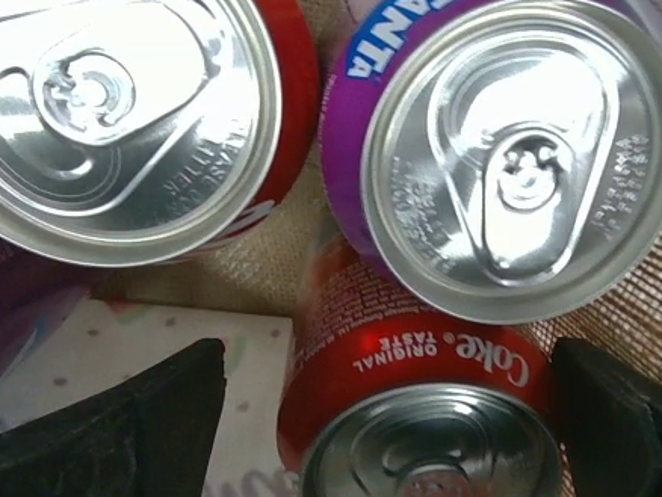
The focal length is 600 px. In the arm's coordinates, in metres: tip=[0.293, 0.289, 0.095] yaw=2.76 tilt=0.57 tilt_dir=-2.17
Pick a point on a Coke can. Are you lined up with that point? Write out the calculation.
Coke can: at (417, 443)
Spot straight below the gripper: (388, 349)
Offset right in the picture ≈ 0.001 m
Offset up in the picture ≈ 0.000 m
Picture right, in the arm's axes = (cos(yaw), sin(yaw)) = (cos(2.76), sin(2.76)) = (-0.928, 0.372)
Picture up, in the arm's axes = (-sin(yaw), cos(yaw)) = (-0.372, -0.928)
Move = offset right × picture right + offset up × picture up = 0.001 × (-0.928, 0.372) + 0.000 × (-0.372, -0.928) = (-0.001, 0.000) m
Target = tip + move = (0.293, 0.289) + (-0.001, 0.000) = (0.292, 0.289) m
Length of the move = √((-0.001)² + 0.000²) = 0.001 m
Lined up (within 0.02 m)? 0.001 < 0.02, so yes
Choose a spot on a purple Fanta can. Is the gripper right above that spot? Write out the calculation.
Purple Fanta can: at (0, 296)
Spot straight below the gripper: (388, 349)
Offset right in the picture ≈ -0.079 m
Offset up in the picture ≈ 0.024 m
Picture right, in the arm's axes = (cos(yaw), sin(yaw)) = (cos(2.76), sin(2.76)) = (-0.928, 0.372)
Picture up, in the arm's axes = (-sin(yaw), cos(yaw)) = (-0.372, -0.928)
Move = offset right × picture right + offset up × picture up = -0.079 × (-0.928, 0.372) + 0.024 × (-0.372, -0.928) = (0.064, -0.052) m
Target = tip + move = (0.293, 0.289) + (0.064, -0.052) = (0.357, 0.237) m
Length of the move = √(0.064² + (-0.052)²) = 0.082 m
Lined up (within 0.02 m)? 0.082 ≥ 0.02, so no
